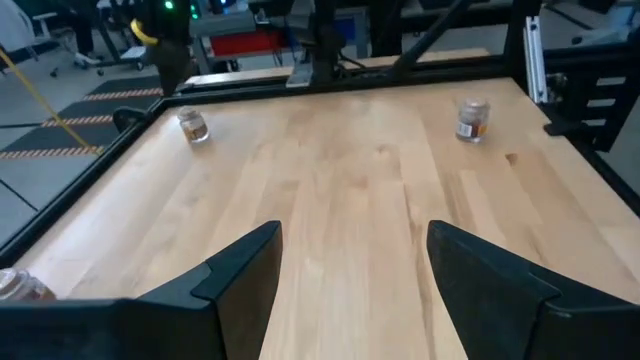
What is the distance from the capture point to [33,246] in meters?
0.425

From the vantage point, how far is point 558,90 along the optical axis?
0.635 metres

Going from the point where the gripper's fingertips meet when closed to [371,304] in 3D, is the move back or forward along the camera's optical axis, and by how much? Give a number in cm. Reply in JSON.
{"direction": "forward", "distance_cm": 19.0}

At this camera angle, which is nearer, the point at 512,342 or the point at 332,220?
the point at 512,342

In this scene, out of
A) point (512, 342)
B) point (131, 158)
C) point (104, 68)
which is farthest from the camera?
point (104, 68)

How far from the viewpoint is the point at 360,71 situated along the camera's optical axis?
68.7 centimetres

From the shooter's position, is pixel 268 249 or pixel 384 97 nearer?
pixel 268 249

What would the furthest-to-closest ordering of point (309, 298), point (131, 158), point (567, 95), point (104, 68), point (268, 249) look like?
point (104, 68), point (567, 95), point (131, 158), point (309, 298), point (268, 249)

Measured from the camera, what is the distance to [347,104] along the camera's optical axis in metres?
0.623

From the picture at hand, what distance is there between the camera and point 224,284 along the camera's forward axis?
6.4 cm

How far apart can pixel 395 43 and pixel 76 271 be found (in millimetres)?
872

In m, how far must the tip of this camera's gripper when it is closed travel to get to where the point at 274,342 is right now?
0.218

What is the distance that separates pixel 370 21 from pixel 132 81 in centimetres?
371.9

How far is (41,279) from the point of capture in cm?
37.7

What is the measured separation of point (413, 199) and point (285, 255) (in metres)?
0.170

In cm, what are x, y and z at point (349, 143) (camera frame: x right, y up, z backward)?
(4.3, 6.4, -51.7)

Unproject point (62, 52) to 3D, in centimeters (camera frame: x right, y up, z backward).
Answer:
(-368.8, 185.8, -454.2)

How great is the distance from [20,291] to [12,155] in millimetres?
3234

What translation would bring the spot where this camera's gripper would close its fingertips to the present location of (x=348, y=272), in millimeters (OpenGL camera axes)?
(16, -72, -220)

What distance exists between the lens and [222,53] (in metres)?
2.384

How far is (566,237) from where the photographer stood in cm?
32.7

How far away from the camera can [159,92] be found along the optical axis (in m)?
3.247

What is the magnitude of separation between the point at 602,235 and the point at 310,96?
0.522 m

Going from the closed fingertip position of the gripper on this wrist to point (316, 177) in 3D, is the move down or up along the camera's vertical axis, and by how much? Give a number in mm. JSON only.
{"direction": "up", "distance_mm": 28}

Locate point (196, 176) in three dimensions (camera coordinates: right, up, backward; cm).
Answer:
(-19.6, 1.1, -50.3)

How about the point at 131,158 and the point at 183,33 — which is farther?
the point at 131,158

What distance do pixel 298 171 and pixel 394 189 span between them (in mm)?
143
